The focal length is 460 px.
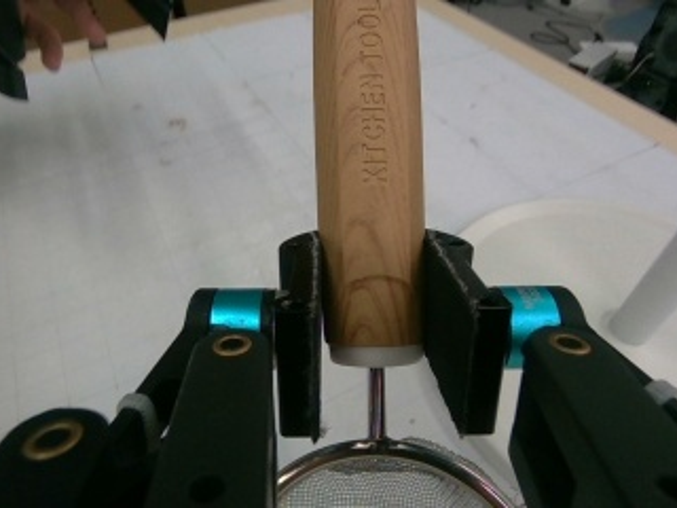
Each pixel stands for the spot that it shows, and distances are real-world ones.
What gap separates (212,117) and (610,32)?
2.381 m

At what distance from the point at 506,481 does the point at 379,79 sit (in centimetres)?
18.4

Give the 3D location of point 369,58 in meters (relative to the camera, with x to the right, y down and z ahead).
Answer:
(0.006, -0.040, 0.095)

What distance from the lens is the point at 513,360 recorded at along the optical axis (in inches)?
3.00

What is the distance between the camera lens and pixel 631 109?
16.44 inches

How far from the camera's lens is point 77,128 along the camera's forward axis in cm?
39.9

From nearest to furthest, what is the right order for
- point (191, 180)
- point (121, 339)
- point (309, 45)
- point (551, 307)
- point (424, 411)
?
point (551, 307), point (424, 411), point (121, 339), point (191, 180), point (309, 45)

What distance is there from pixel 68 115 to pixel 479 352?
1.500 ft

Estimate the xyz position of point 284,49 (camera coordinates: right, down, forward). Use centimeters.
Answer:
(-6.0, -22.5, 50.4)

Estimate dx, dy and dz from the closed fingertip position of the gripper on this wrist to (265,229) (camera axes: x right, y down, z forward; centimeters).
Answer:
(-5.5, -2.3, 19.8)

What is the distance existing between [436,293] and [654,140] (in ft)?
1.281

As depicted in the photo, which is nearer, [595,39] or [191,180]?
[191,180]

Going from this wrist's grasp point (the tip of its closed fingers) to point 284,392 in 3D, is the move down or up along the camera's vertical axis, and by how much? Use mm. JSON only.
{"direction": "down", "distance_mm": 17}

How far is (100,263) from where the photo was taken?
0.948 feet

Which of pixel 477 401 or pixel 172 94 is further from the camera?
pixel 172 94

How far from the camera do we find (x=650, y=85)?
1.520m

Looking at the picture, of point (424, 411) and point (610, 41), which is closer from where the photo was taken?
point (424, 411)

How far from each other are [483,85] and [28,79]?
0.462 meters

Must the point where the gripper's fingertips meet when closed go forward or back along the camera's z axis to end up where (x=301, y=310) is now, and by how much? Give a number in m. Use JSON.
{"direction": "back", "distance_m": 0.038}

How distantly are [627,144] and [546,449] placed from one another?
390mm

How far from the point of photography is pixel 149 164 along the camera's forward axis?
36.2 centimetres

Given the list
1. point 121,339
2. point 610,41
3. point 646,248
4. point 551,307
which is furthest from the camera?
point 610,41

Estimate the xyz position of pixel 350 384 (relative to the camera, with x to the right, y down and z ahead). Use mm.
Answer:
(6, 66, 234)

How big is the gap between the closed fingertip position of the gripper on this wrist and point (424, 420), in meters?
0.136

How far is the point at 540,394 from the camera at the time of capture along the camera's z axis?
0.065 metres

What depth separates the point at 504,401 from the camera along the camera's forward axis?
21.7 cm

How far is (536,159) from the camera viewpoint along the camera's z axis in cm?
36.5
